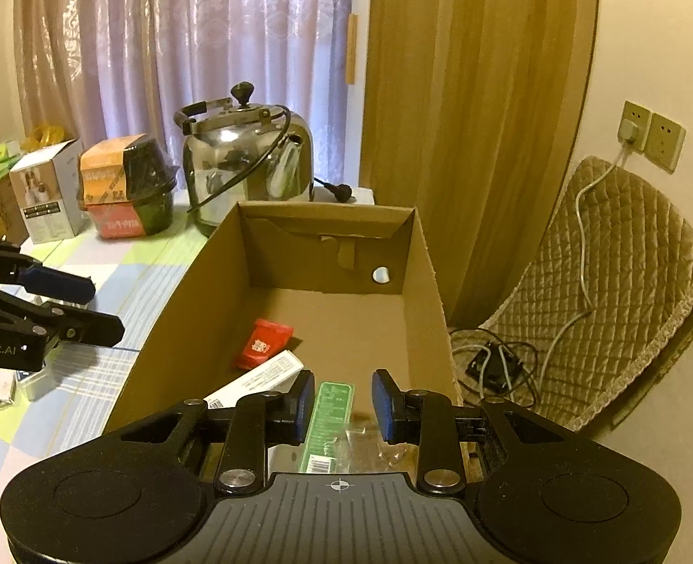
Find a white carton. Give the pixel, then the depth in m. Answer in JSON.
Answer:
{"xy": [48, 190], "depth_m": 0.481}

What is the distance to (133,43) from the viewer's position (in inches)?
41.22

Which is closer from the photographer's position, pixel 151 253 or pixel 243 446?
pixel 243 446

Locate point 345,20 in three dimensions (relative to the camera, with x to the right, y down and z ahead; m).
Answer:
(0.003, -1.064, 1.125)

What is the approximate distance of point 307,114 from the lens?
55.31 inches

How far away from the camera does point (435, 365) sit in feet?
0.825

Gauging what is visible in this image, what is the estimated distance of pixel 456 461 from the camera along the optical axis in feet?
0.201

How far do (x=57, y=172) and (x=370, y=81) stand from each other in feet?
2.104

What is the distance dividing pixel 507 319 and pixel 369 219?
596 mm

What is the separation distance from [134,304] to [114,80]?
1.430 metres

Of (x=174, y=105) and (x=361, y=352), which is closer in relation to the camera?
(x=361, y=352)

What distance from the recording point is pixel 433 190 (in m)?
0.746

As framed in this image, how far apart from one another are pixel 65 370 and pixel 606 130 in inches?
40.59

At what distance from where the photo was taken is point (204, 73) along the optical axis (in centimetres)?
124.4

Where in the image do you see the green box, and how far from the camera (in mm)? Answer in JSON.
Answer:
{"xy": [333, 414], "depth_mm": 262}

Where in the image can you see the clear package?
(363, 442)

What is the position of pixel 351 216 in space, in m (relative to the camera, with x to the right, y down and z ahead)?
(0.006, -0.074, 0.393)

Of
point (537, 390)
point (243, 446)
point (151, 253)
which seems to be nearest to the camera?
point (243, 446)

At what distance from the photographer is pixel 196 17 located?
105.9cm

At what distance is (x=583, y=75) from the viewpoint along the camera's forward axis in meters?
0.544
